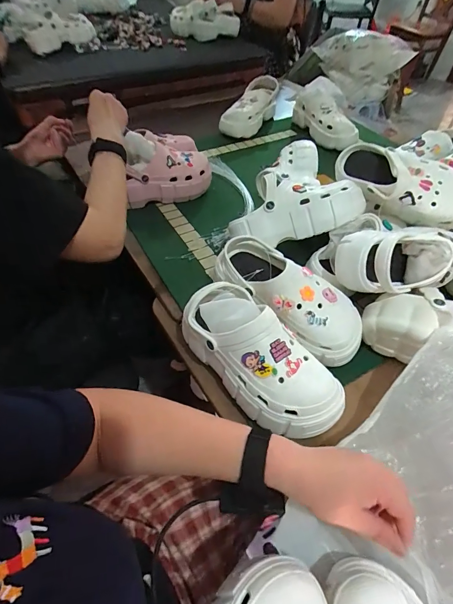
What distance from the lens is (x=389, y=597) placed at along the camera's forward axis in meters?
0.316

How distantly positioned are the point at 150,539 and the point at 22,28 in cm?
163.1

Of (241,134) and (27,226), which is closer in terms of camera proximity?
(27,226)

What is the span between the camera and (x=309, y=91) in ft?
3.243

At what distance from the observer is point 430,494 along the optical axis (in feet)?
1.149

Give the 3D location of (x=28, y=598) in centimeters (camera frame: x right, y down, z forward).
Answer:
(-10.5, 15.7, 18.3)

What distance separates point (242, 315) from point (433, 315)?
27.1cm

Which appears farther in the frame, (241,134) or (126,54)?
(126,54)

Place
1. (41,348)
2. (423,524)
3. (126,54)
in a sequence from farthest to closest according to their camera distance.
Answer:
(126,54), (41,348), (423,524)

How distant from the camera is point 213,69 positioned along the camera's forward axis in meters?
1.325

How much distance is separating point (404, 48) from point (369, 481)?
1645 mm

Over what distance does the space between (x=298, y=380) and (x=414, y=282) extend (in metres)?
0.258

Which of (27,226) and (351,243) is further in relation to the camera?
(27,226)

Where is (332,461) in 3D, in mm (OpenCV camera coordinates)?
(104, 157, 338)

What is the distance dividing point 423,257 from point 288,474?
38.0 cm

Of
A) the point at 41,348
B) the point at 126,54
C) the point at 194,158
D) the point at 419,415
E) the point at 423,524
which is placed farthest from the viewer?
the point at 126,54

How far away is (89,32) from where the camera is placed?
1.223 m

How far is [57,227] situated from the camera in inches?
22.81

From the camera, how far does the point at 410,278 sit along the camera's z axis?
0.540 m

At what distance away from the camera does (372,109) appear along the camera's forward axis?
4.367 feet

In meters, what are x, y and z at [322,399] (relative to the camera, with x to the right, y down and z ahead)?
(0.120, 0.122, 0.431)

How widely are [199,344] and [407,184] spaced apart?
0.427m

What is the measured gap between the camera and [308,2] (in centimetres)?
175.8
